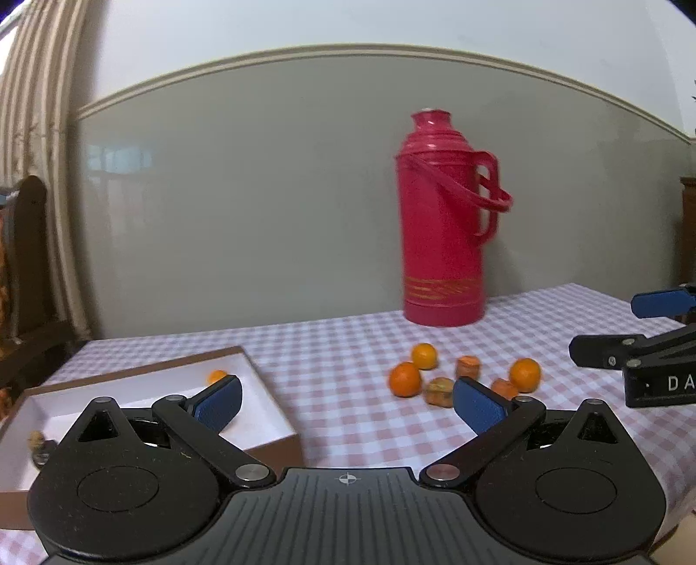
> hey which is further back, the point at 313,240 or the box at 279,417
the point at 313,240
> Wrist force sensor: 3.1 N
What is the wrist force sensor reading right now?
The wrist force sensor reads 3.1 N.
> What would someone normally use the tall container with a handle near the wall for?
Keeping liquids hot
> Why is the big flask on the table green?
It isn't green; it's red.
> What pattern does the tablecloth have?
A checked pattern
